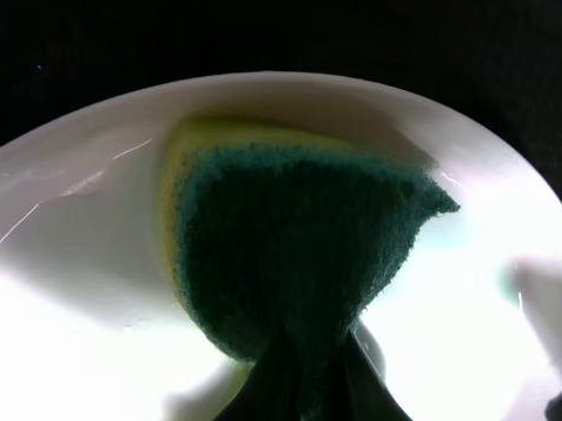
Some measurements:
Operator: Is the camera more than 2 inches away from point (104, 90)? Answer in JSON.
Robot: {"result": true}
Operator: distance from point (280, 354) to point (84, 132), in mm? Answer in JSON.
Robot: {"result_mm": 67}
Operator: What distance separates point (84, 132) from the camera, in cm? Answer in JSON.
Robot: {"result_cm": 9.2}
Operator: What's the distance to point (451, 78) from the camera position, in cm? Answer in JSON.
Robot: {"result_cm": 9.2}
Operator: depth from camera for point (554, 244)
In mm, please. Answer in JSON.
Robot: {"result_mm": 114}
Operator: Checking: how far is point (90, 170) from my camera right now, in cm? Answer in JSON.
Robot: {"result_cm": 10.0}
